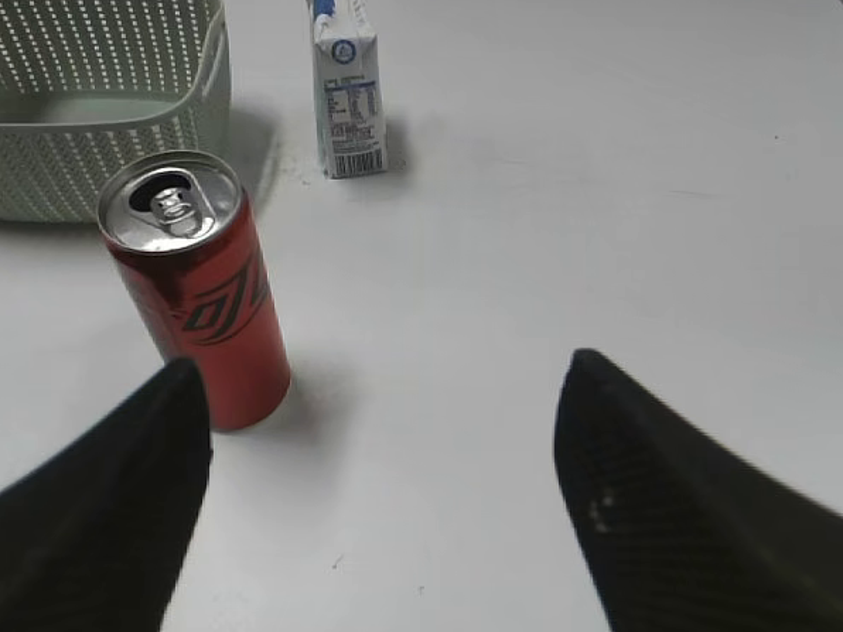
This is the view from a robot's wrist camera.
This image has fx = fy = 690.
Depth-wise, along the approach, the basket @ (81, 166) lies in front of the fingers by 0.28 meters.
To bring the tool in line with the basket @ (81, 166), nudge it left.
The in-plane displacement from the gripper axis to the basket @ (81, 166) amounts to 0.16 meters left and 0.04 meters down.
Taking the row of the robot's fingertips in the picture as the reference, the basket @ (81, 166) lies above it.
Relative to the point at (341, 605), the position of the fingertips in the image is higher.
